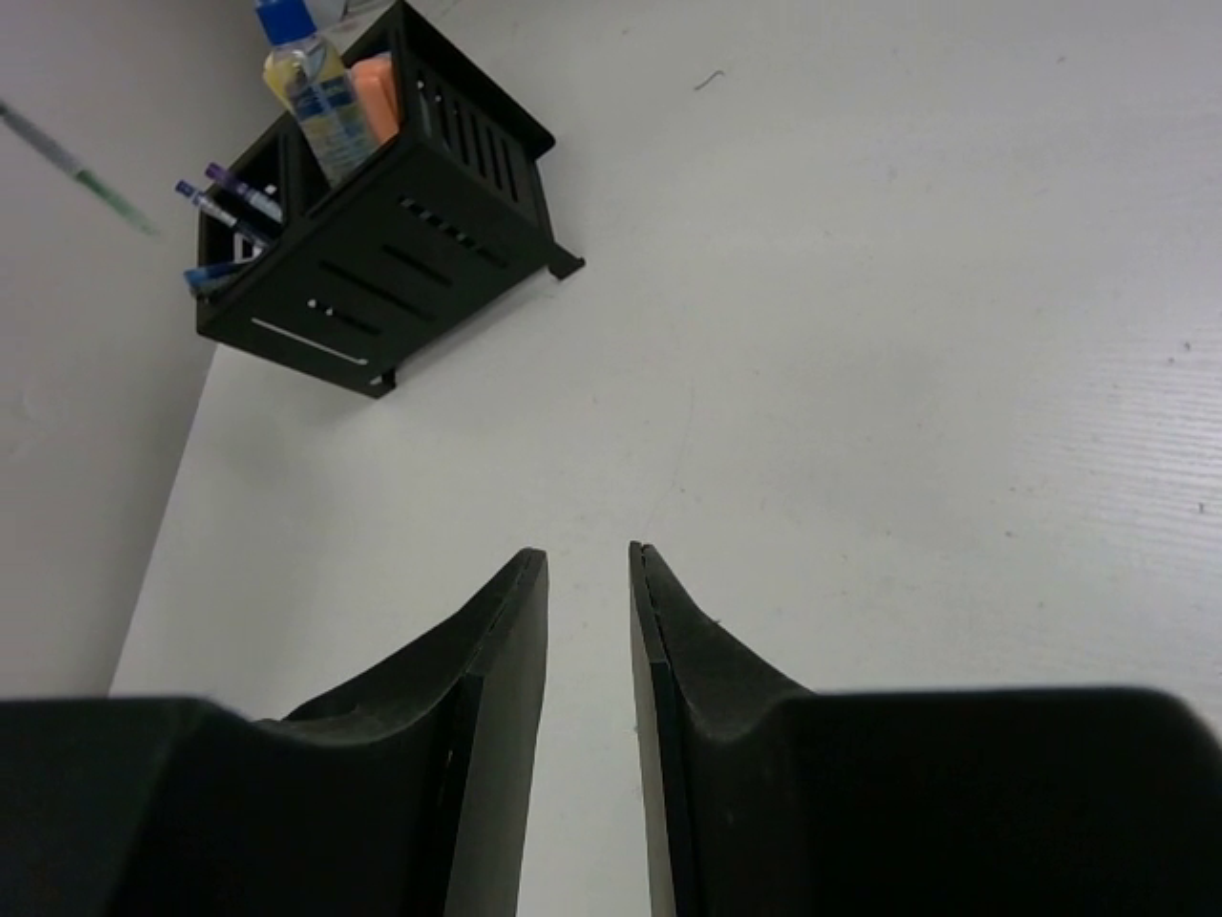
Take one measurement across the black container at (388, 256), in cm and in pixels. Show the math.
Real size ≈ 21.4 cm
Edge pixels: (266, 357), (517, 106)
Apparent size = √((517 − 266)² + (357 − 106)²) = 355 px
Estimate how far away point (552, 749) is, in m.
0.38
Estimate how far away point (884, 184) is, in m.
0.35
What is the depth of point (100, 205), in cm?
66.0
